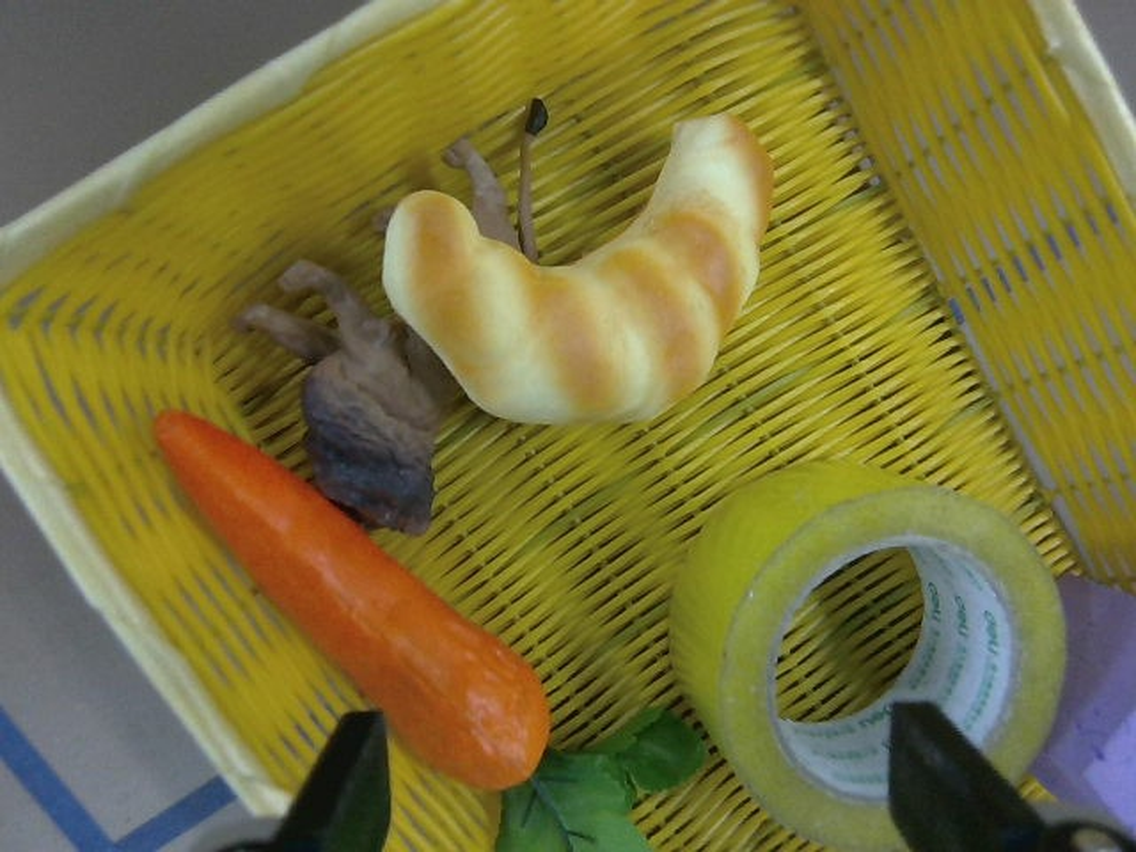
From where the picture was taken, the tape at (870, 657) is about 31 cm away.
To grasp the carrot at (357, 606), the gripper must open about 3 cm.
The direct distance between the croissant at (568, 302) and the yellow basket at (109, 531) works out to 13 cm.
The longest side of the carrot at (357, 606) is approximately 14 cm.
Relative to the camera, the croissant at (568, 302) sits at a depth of 22 cm.
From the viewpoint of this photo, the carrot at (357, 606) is 23 cm away.
